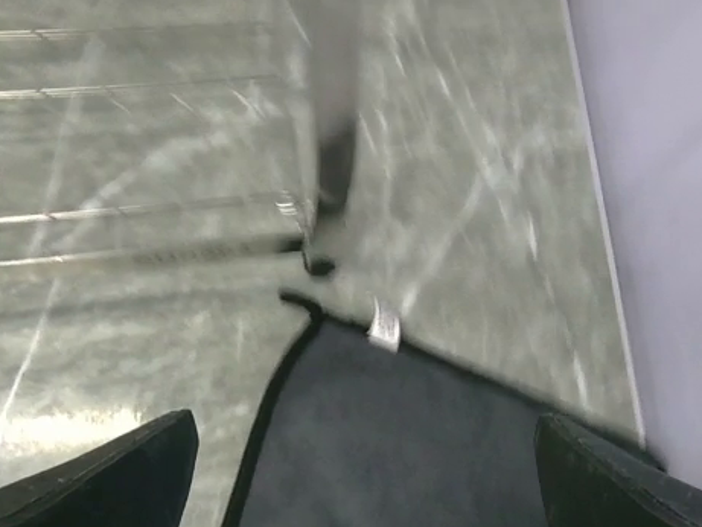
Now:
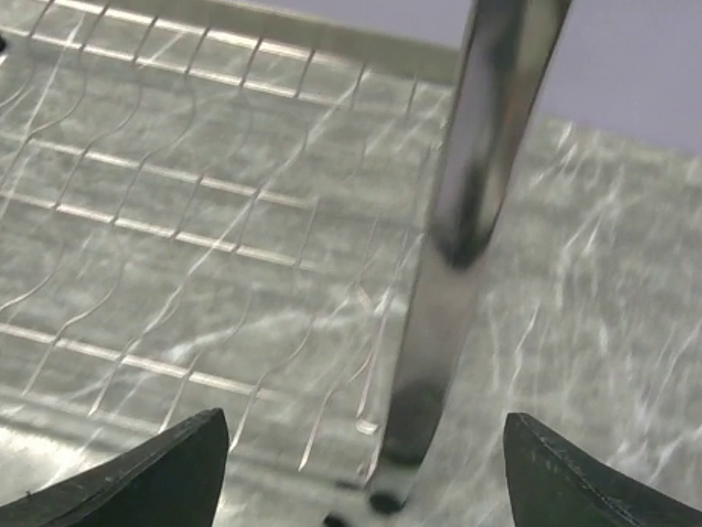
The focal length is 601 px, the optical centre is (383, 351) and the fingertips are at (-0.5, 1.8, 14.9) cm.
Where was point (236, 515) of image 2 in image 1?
[205, 321]
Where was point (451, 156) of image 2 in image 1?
out of view
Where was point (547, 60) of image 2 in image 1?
out of view
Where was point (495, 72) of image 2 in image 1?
out of view
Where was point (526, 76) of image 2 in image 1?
out of view
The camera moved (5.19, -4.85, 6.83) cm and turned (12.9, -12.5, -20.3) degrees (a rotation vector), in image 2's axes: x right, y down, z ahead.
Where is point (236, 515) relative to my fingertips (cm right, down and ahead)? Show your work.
Same point in image 1: (205, 321)
Lens distortion: small
Corrected for the turn = (205, 321) rotated by (-12.9, 12.5, 20.3) degrees = (335, 418)
Disparity in x = 335 - 236 = 99 px
Pixels from centre = 335 - 383 = -48 px
Depth = (focal length × move right - pixels from centre × move ahead) / disparity = (601 × 5.19 - (-48) × 6.83) / 99 = (3119.19 - (-327.84)) / 99 = 3447.03 / 99 = 34.8 cm
Right of the camera = (x - centre x) × depth / focal length = (236 - 383) × 34.8 / 601 = -8.5 cm
Down from the camera = (y - centre y) × depth / focal length = (515 - 351) × 34.8 / 601 = 9.5 cm
From the fingertips = (right, down, depth) - fingertips = (-8.5, 9.5, 34.8) - (-0.5, 1.8, 14.9) = (-8.0, 7.7, 19.9) cm
Between the fingers? no
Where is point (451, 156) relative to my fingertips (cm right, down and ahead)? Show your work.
Same point in image 1: out of view, so can't triangulate
Depth ≈ 15.1 cm
Right of the camera = (x - centre x) × depth / focal length = (451 - 383) × 15.1 / 601 = 1.7 cm
Down from the camera = (y - centre y) × depth / focal length = (156 - 351) × 15.1 / 601 = -4.9 cm
From the fingertips = (right, down, depth) - fingertips = (1.7, -4.9, 15.1) - (-0.5, 1.8, 14.9) = (2.2, -6.7, 0.2) cm
Between the fingers? no
